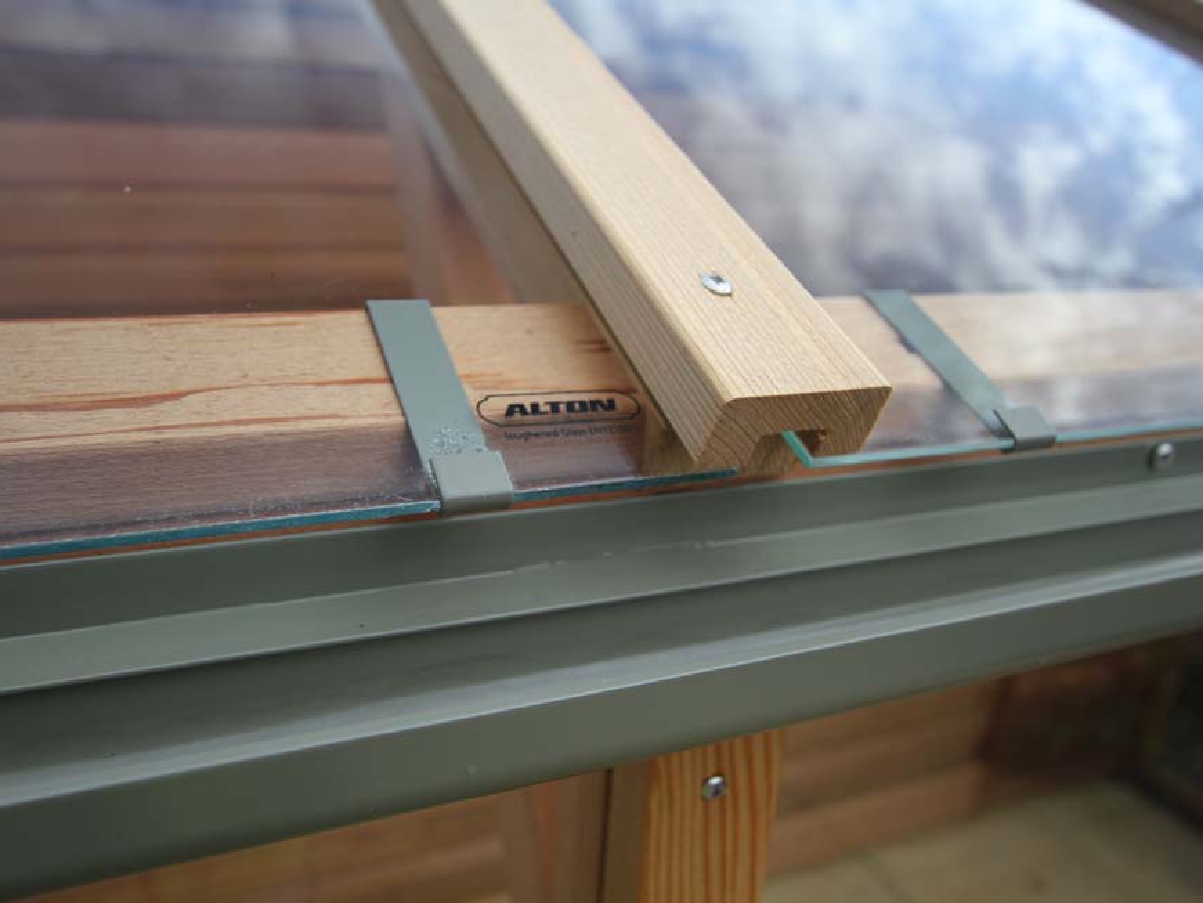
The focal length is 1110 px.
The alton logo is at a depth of 33 cm.
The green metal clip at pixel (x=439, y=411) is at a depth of 31 cm.
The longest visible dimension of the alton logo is 5 cm.
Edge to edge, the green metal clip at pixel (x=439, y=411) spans 2 cm.
